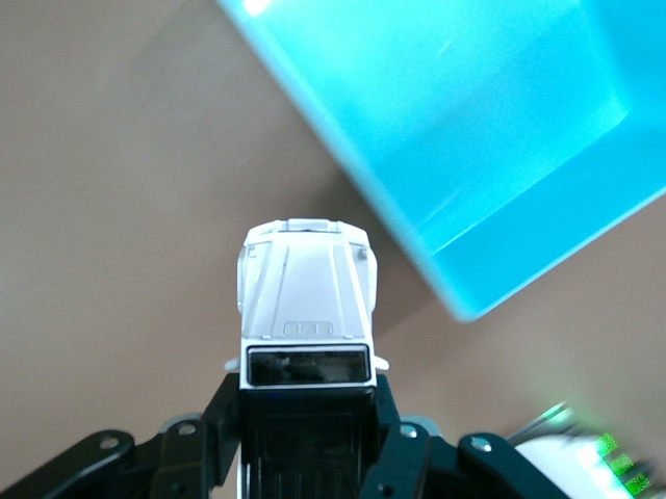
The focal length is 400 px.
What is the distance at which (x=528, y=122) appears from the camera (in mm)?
355

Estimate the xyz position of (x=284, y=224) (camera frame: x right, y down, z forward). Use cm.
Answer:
(-2.0, -1.1, 15.9)

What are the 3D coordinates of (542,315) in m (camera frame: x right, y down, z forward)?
(0.226, 0.070, 0.437)

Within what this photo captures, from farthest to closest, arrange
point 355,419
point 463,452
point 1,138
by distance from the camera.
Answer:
point 1,138 > point 355,419 > point 463,452

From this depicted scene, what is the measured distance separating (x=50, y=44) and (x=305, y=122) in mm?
194

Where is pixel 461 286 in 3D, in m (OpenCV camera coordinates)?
(0.107, 0.030, 0.342)

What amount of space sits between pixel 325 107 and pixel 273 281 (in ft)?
0.754

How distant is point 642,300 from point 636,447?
0.786ft

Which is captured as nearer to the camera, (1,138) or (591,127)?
(1,138)

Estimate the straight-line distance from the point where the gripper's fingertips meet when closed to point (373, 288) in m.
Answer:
0.052

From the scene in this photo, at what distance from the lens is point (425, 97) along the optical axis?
1.107 ft

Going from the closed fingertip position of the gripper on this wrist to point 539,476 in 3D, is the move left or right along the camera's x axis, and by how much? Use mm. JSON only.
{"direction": "right", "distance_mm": 60}

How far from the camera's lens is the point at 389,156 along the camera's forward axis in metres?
0.353

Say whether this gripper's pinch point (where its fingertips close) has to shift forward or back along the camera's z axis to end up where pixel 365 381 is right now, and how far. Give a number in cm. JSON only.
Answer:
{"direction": "back", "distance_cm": 2.9}

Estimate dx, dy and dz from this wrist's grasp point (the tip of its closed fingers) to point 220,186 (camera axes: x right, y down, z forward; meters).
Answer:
(-0.088, -0.115, 0.182)

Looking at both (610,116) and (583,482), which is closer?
(610,116)

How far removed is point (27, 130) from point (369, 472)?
363 millimetres

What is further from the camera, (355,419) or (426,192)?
(426,192)

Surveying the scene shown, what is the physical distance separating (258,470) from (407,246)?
0.932ft

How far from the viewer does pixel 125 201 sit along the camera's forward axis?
342 millimetres

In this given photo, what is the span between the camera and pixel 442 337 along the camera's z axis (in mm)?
432

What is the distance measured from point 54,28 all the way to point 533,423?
62.7 cm

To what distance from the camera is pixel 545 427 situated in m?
0.508

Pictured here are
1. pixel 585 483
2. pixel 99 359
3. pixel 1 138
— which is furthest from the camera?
pixel 585 483

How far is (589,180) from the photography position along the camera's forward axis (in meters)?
0.337

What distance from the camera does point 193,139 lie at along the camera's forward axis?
12.95 inches

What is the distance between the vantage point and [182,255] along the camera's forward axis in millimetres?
366
